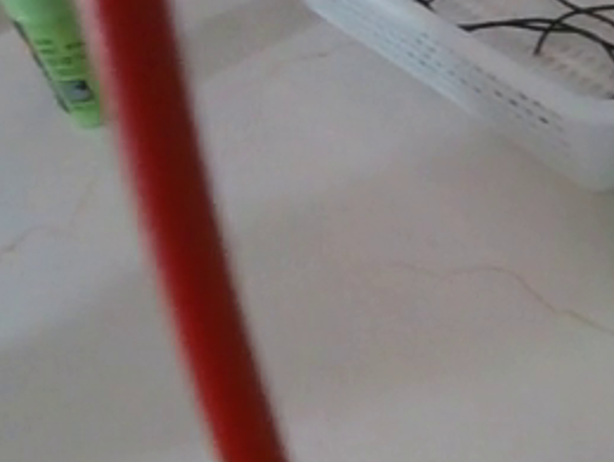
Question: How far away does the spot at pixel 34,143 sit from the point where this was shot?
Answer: Roughly 62.3 cm.

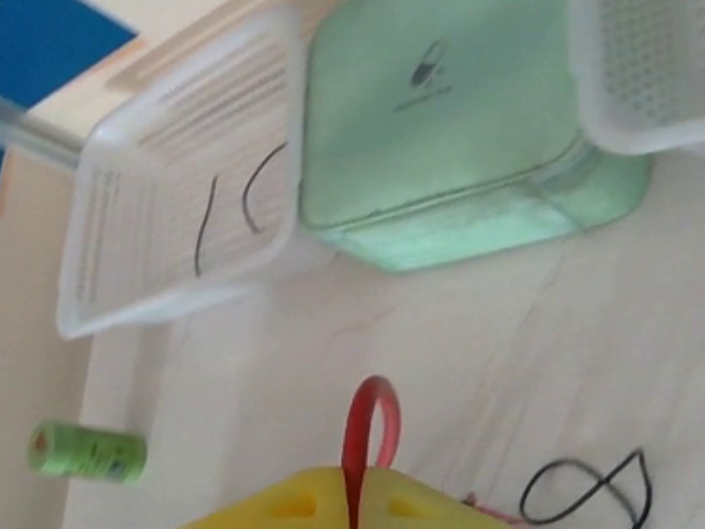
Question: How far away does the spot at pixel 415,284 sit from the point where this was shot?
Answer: Roughly 60.9 cm.

